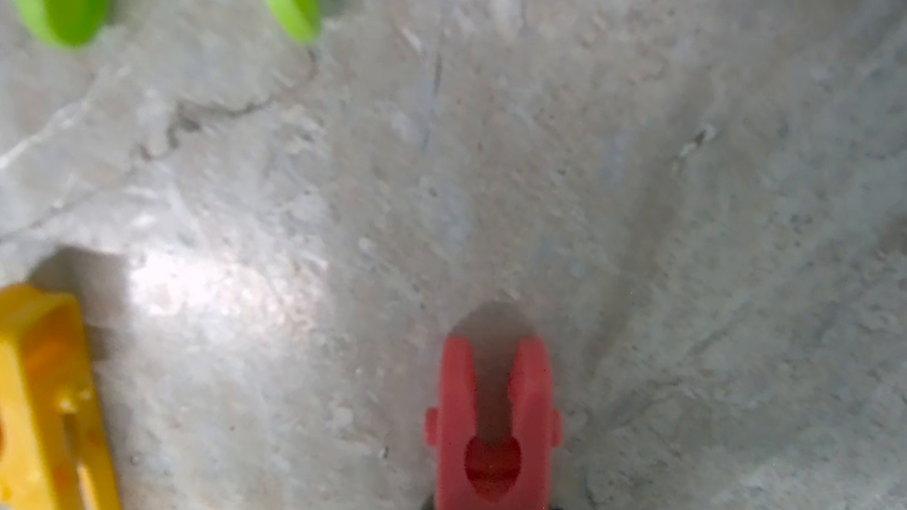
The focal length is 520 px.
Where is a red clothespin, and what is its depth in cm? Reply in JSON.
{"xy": [490, 477], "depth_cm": 8.1}
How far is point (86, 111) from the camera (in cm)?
6.7
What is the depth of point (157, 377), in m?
0.082
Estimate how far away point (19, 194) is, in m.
0.070
